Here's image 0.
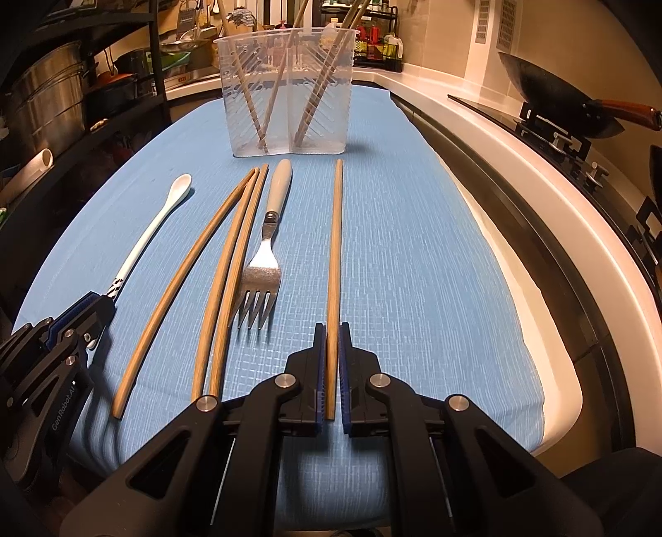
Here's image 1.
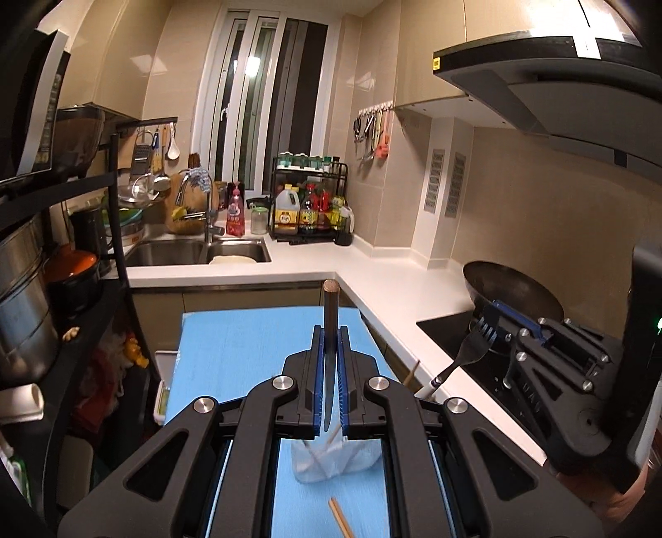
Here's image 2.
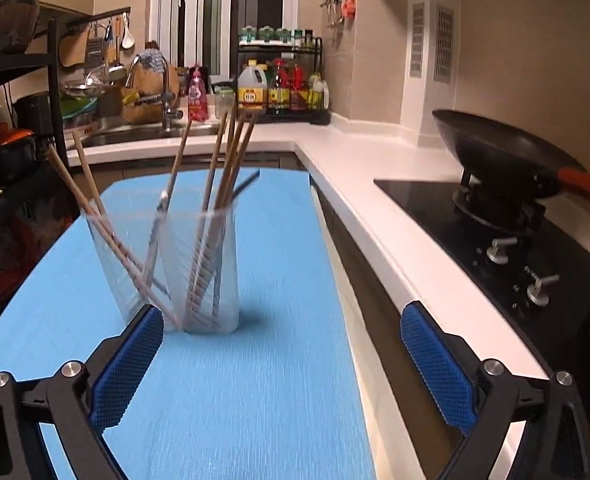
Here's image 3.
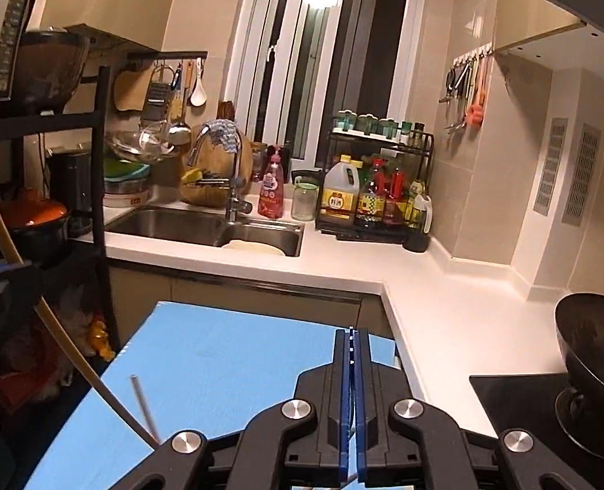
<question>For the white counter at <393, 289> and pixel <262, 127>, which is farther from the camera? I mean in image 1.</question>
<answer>Pixel <262, 127> is farther.</answer>
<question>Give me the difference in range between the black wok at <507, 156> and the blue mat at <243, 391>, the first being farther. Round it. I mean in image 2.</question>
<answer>By about 0.08 m.</answer>
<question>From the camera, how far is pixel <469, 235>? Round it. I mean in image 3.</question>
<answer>I'd say 0.98 m.</answer>
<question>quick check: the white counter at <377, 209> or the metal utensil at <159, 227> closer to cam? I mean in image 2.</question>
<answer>It looks like the metal utensil is nearer.</answer>
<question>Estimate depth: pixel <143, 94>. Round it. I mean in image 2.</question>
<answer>That's 1.05 m.</answer>
